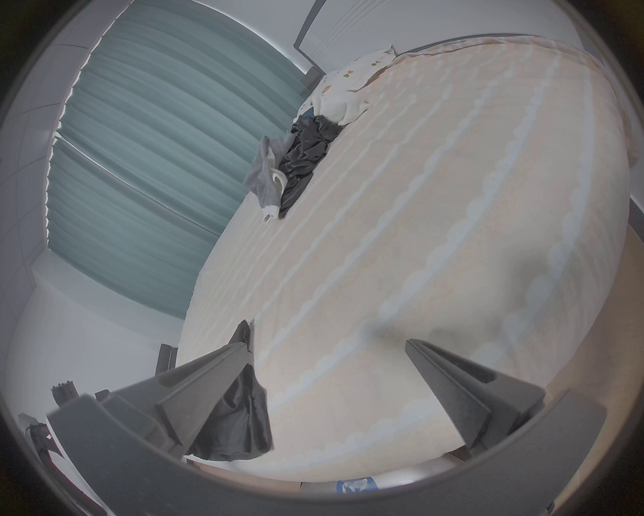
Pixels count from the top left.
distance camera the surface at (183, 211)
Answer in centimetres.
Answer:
138.8 centimetres
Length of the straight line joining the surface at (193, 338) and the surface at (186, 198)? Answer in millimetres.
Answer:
1353 millimetres
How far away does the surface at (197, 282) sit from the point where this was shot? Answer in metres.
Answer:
1.293 metres
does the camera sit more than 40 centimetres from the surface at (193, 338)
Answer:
yes
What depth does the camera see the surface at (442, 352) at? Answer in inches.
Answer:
2.6 inches
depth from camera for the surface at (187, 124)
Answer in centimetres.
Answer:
97.8 centimetres
